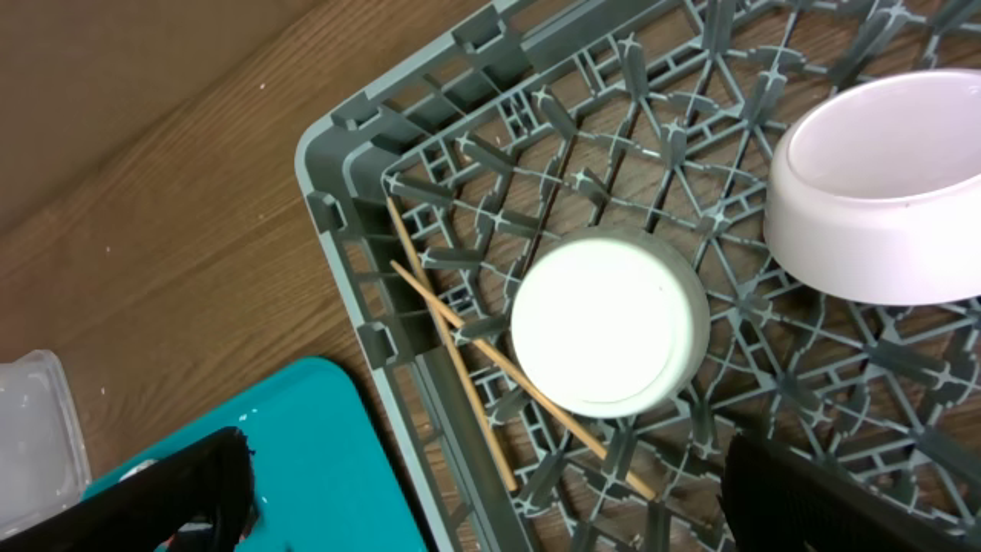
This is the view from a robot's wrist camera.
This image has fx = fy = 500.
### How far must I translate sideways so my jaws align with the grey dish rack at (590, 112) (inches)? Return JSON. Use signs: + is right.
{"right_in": 2.9}

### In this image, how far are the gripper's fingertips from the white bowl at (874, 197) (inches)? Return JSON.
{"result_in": 8.3}

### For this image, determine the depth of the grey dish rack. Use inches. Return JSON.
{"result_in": 14.1}

